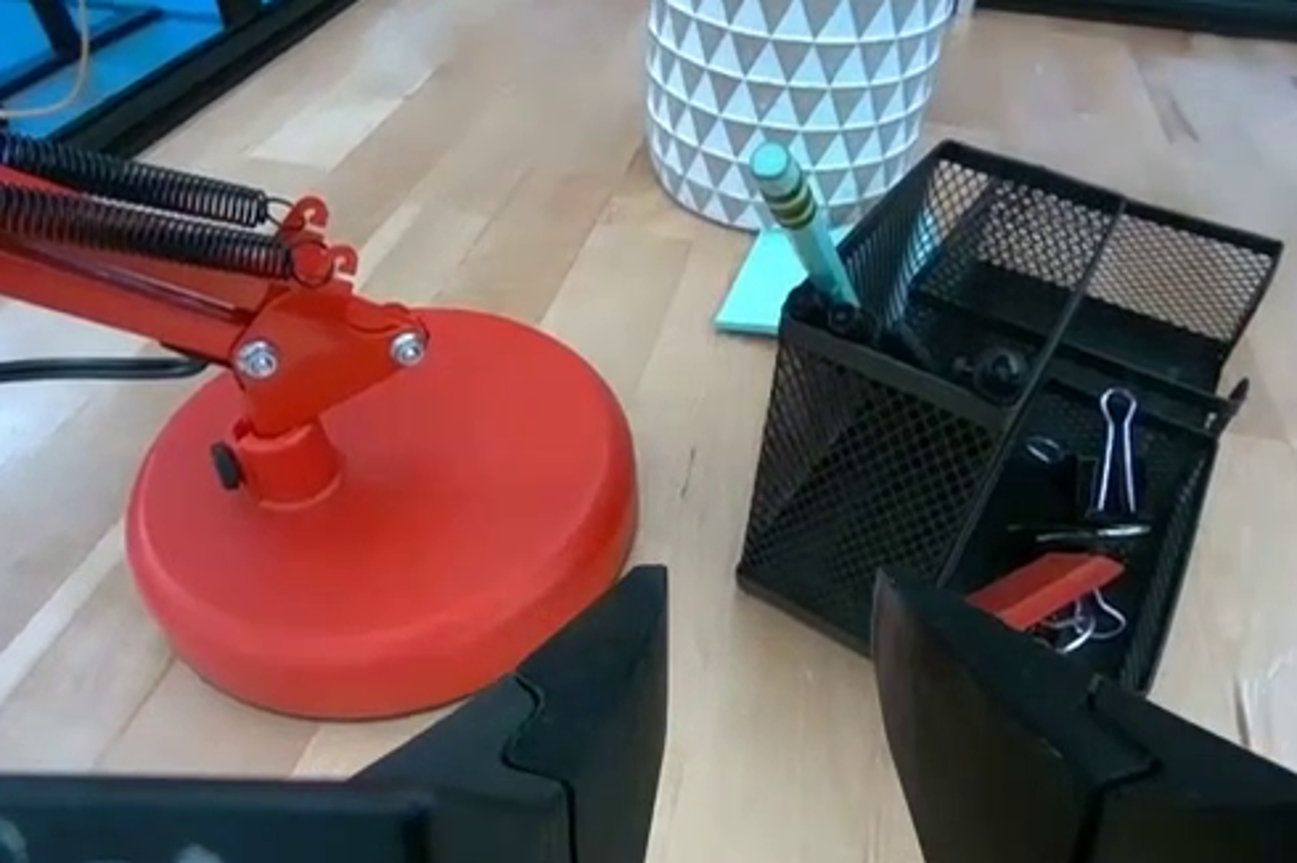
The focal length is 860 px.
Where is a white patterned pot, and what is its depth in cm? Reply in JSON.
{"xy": [790, 54], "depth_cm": 33.8}
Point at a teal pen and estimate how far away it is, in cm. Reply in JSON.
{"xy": [784, 186], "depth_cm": 14.6}
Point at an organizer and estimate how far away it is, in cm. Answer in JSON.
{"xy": [1015, 263], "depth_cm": 25.9}
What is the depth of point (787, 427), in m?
0.203
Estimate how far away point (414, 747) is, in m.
0.062
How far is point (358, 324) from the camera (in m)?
0.217
